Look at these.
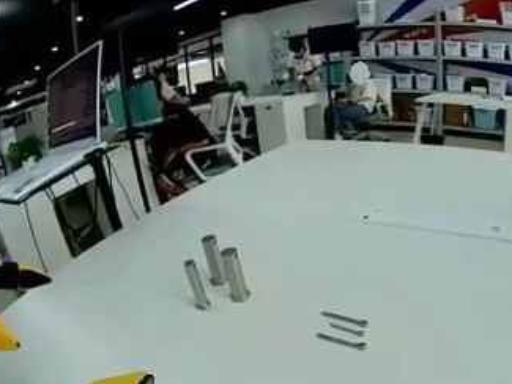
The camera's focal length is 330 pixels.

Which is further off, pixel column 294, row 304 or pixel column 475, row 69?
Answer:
pixel column 475, row 69
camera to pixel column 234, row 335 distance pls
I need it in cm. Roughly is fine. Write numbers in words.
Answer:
thirty-three centimetres
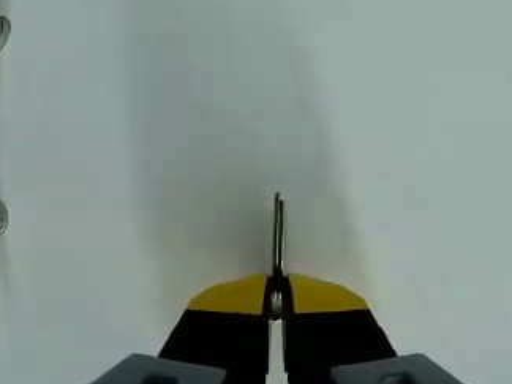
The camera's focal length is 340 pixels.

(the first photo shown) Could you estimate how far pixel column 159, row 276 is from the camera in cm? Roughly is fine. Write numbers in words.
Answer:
forty-eight centimetres
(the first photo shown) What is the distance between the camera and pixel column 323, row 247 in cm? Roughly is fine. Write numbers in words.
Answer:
forty-seven centimetres
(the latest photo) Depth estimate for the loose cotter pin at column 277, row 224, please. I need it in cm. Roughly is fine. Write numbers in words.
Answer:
thirteen centimetres
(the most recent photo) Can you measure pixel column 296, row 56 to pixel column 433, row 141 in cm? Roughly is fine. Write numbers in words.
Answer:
seven centimetres
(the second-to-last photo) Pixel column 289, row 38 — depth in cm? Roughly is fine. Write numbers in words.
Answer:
five hundred eighty-one centimetres
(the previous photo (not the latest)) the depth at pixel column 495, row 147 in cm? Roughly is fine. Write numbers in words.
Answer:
three hundred seventy-seven centimetres
